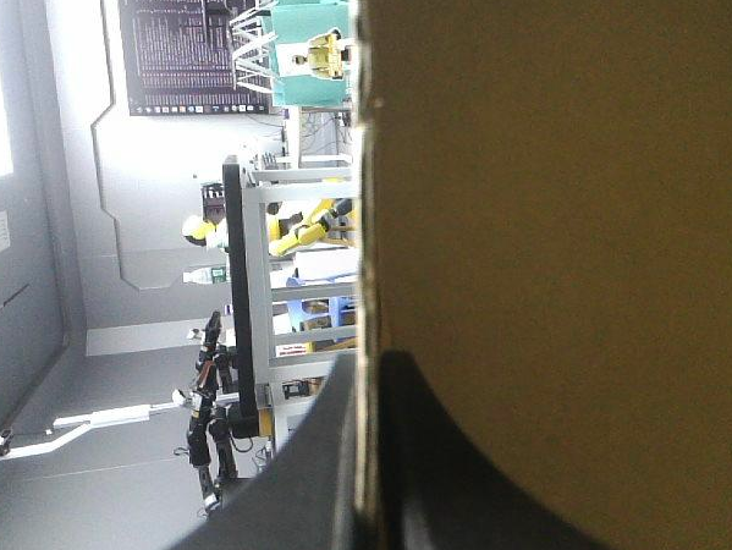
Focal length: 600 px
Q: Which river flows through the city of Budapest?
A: The Danube
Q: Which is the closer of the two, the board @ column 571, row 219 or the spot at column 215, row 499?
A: The board @ column 571, row 219.
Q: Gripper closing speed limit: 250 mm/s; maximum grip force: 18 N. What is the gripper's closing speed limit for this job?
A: The gripper's closing speed limit is 250 mm/s.
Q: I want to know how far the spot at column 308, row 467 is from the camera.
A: 7.9 centimetres.
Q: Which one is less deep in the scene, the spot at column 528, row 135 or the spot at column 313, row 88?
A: The spot at column 528, row 135.
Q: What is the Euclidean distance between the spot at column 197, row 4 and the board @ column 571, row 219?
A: 624.5 centimetres.
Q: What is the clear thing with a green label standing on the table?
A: A plastic bottle
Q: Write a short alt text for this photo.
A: A sideways view of a robotics workspace, with a plain brown surface blocking the right side.
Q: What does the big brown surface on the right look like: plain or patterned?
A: It looks plain, with no printed pattern on it.
